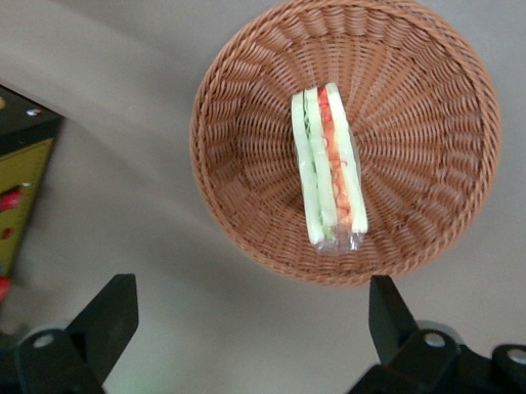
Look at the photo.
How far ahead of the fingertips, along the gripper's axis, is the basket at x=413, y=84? 0.250 metres.
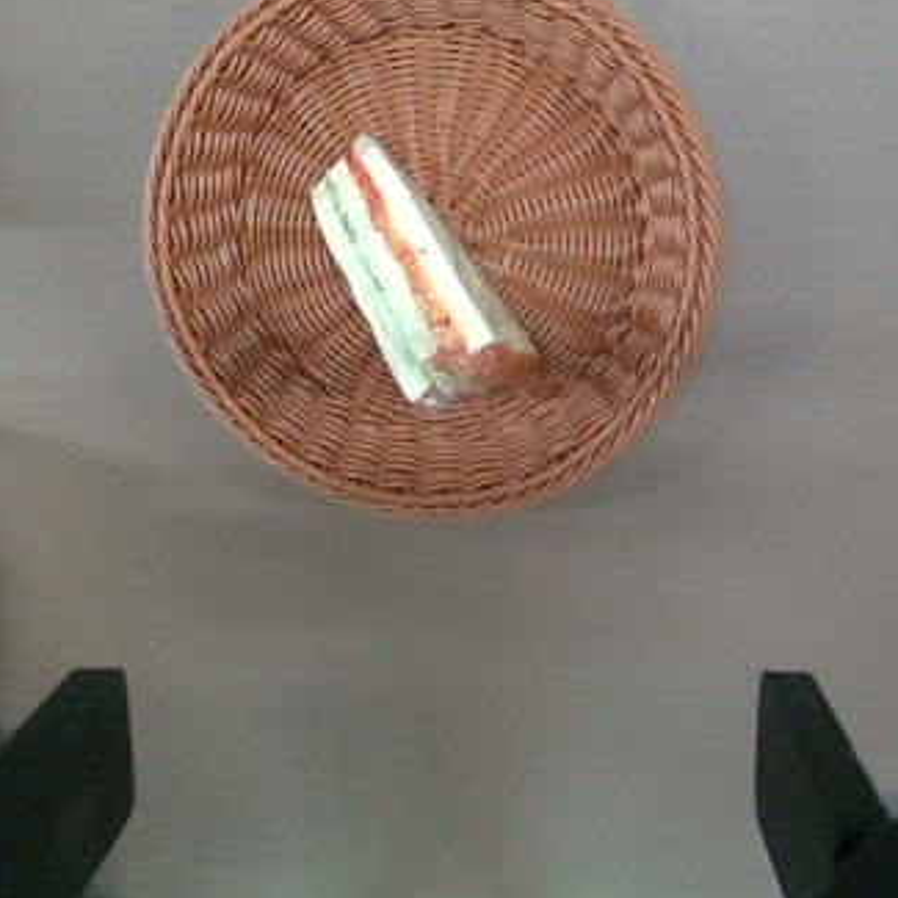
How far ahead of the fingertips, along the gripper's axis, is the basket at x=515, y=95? 0.428 metres.
